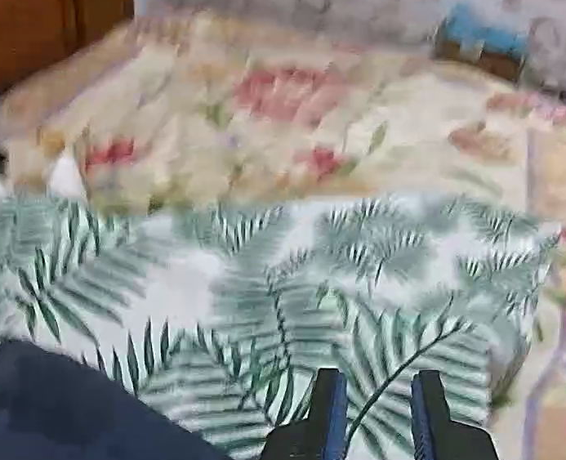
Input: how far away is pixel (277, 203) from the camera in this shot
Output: About 28.6 inches from the camera.
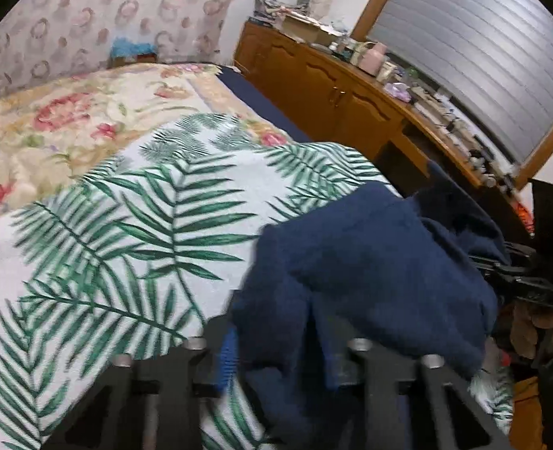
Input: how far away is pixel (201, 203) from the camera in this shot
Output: About 6.2 inches from the camera.
